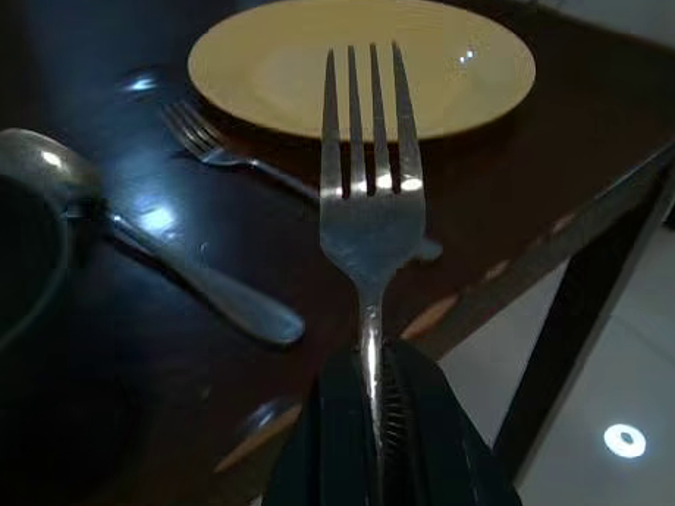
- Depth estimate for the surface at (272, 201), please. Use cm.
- roughly 27.4cm
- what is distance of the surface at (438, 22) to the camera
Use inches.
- roughly 16.1in
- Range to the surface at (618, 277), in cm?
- roughly 41.7cm
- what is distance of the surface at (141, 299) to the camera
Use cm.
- roughly 22.4cm
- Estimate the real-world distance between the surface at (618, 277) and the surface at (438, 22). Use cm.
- roughly 21.2cm
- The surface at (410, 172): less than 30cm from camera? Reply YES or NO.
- YES
